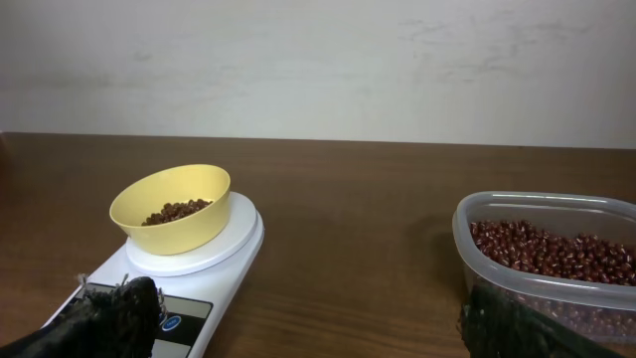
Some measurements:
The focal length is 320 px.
Operator: Find the depth of the scale near (x=215, y=268).
Robot: 12 inches
Operator: Tell me whether the spot at (x=353, y=93) is closer to the camera than the spot at (x=435, y=20). Yes or no?
Robot: No
Operator: Compute the depth of the spot at (x=330, y=127) in camera coordinates.
Robot: 25 inches
Operator: For this image, determine the depth of the spot at (x=327, y=289).
Robot: 12 inches
Operator: how far between the spot at (x=511, y=15) and the scale near (x=215, y=268)
Robot: 21 inches
Operator: Which is farther from the spot the photo was taken from, the spot at (x=233, y=319) or the spot at (x=511, y=15)?
Robot: The spot at (x=511, y=15)
